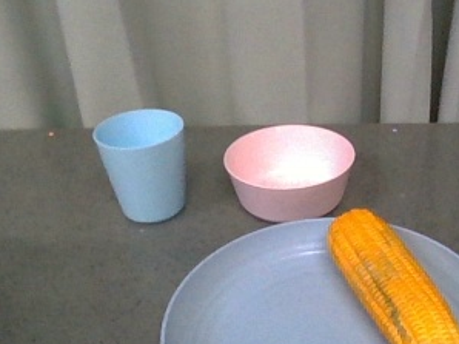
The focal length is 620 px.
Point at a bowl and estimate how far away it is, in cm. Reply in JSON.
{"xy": [290, 170], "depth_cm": 60.8}
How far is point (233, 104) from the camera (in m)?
0.729
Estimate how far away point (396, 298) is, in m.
0.394
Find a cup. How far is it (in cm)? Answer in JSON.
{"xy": [142, 153], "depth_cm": 50.1}
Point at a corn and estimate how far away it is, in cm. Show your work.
Location: (378, 266)
Edge pixels: (373, 317), (429, 277)
Apparent span = √((429 - 373)² + (317 - 277)²) = 69 px
Real span ≈ 4.6 cm
Distance = focal length × real span / apparent span = 620 × 4.6 / 69 = 41.3 cm
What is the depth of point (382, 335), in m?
0.425
